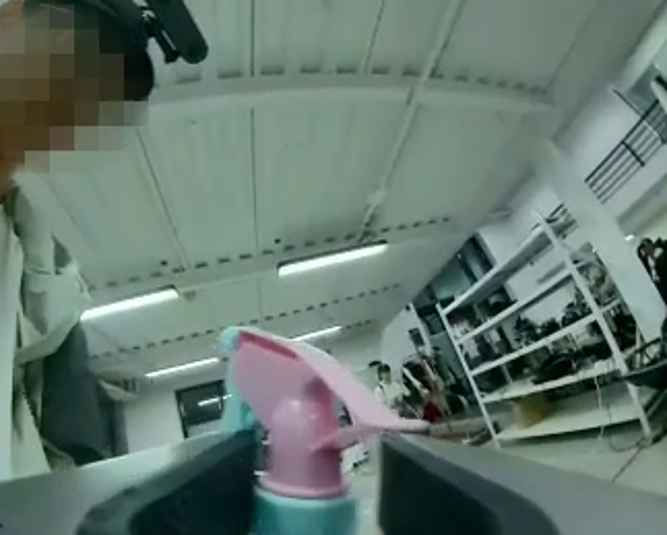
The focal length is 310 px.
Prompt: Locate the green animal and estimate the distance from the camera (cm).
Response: This photo doesn't show any green animal.

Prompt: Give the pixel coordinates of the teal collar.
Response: (308,523)

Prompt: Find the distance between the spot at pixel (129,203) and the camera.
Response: About 201 cm.

